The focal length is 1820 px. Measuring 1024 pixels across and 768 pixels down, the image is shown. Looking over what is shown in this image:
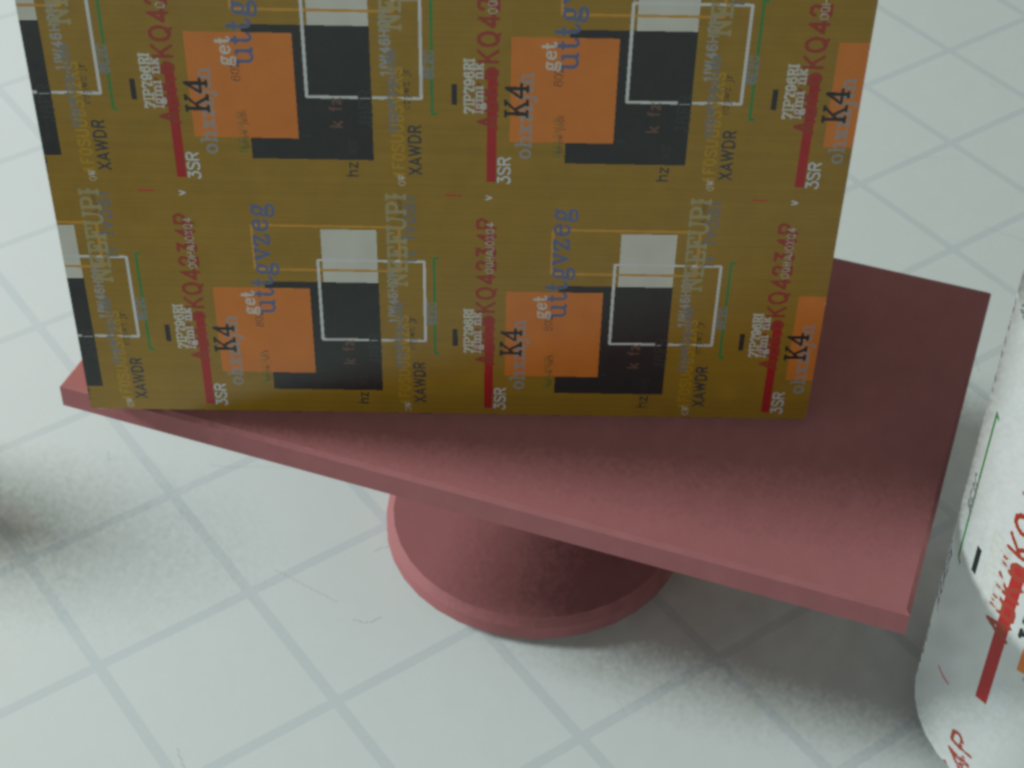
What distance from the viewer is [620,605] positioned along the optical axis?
18.44 inches

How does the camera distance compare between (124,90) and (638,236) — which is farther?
(638,236)

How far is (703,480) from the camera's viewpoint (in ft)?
1.36

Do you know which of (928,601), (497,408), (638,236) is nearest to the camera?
(638,236)

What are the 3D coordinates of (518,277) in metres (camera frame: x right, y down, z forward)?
(0.001, -0.023, 0.400)

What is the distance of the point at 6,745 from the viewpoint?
1.446 ft

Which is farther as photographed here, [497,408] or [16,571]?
[16,571]

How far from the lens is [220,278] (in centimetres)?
40.0

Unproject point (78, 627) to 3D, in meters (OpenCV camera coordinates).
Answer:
(-0.111, 0.063, 0.468)

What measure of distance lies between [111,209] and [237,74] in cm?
4.5

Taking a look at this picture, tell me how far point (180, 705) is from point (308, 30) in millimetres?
180

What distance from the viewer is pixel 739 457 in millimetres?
420

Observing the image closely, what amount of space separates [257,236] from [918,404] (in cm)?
16.1

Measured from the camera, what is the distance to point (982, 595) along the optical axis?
399 mm

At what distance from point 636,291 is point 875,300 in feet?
0.29

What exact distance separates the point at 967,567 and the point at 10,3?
1.487ft

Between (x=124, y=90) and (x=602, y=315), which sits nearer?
(x=124, y=90)

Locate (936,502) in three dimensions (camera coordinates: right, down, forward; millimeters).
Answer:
(96, 27, 411)

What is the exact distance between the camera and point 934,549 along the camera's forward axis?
0.49m

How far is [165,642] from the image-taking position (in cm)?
46.5

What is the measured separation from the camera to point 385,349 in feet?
1.36

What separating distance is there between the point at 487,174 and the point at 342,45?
4.2 cm

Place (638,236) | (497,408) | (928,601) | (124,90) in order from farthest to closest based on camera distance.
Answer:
(928,601)
(497,408)
(638,236)
(124,90)
